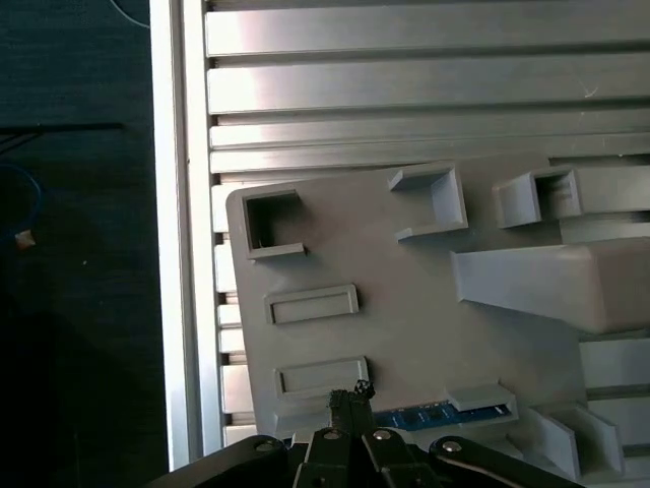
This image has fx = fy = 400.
Q: Estimate the true distance between the grey tray at (406, 337) and the surface at (490, 207). In cm, please.
A: 10.1 centimetres.
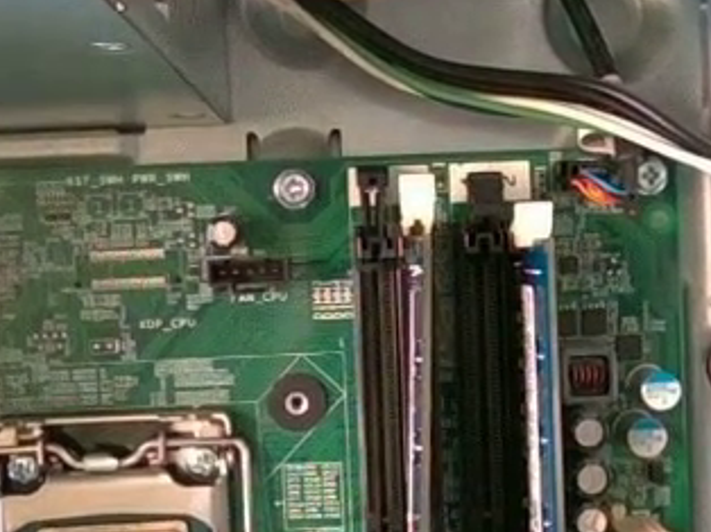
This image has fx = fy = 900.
Q: Estimate the true distance between the surface at (433, 349) and the blue strip at (549, 404). In cm, please.
A: 3.0 centimetres.
